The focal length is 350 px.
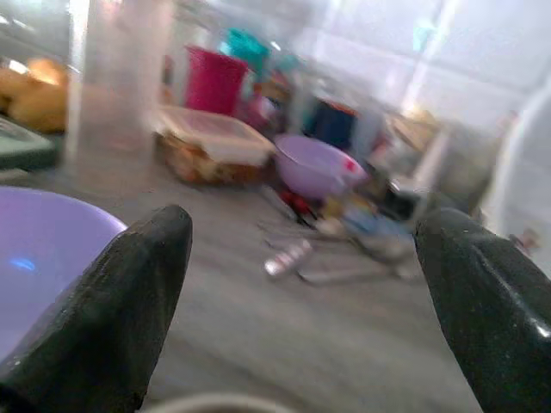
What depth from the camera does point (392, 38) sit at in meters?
0.589

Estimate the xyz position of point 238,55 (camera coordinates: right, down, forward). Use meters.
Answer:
(-0.064, -0.262, 0.620)

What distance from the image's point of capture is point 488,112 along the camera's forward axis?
0.568 metres

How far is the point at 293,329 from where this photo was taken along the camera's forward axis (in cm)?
26.2

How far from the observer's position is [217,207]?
40.7 cm

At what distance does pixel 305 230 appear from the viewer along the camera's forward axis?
41.6 centimetres

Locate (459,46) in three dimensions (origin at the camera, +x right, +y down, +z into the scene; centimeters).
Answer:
(29.9, -25.1, 55.9)

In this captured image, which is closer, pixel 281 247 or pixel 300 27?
pixel 281 247

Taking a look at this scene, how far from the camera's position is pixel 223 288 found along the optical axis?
0.915 feet

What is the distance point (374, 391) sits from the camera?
232mm

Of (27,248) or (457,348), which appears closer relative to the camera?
(457,348)

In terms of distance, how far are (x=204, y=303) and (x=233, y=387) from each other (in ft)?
0.233

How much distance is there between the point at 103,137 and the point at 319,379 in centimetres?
28.0

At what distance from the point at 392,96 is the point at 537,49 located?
21.5cm

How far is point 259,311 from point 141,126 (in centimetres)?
20.6

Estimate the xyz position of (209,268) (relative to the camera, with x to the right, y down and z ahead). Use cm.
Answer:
(-5.6, 5.7, 29.8)

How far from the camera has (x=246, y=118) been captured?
62.6 centimetres

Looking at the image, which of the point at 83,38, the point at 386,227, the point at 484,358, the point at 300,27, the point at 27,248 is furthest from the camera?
the point at 300,27

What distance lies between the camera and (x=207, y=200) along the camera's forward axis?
1.367 feet

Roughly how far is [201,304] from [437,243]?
0.204 meters

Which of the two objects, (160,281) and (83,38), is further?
(83,38)

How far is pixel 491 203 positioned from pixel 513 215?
26mm

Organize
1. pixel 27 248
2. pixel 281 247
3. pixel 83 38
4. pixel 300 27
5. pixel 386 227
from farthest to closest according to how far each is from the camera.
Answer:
1. pixel 300 27
2. pixel 386 227
3. pixel 281 247
4. pixel 83 38
5. pixel 27 248
